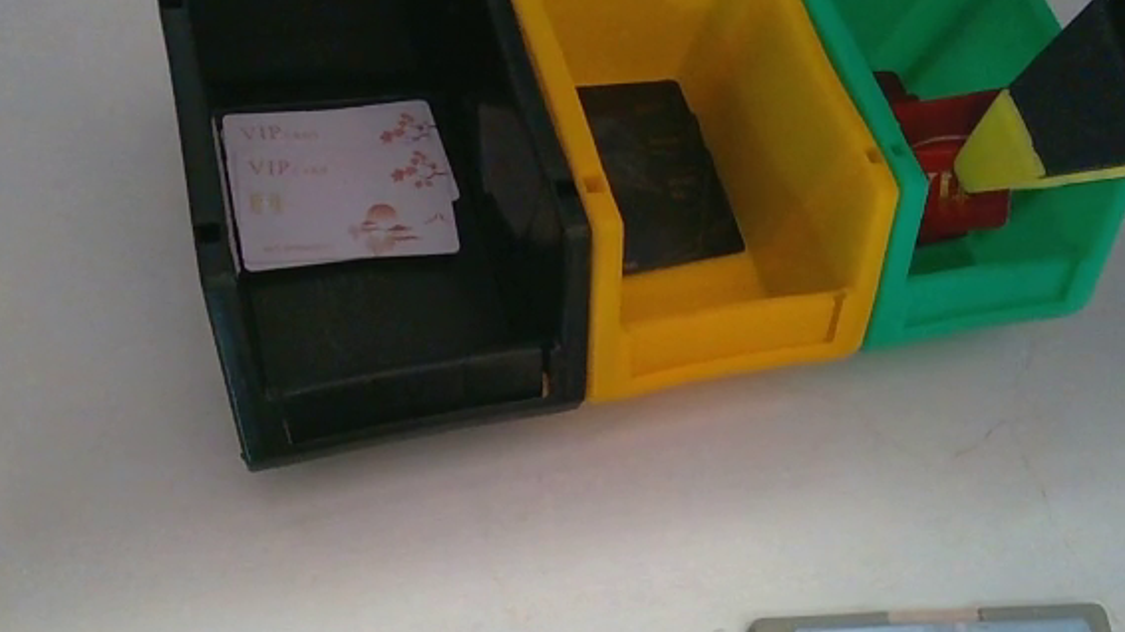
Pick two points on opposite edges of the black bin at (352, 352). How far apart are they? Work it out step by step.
Physical size: about 11.8 cm
Edges: (192, 214), (560, 153)
Apparent size = sqrt((560 - 192)^2 + (214 - 153)^2) = 373 px
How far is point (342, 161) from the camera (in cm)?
32.3
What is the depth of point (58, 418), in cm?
27.7
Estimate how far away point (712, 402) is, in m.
0.325
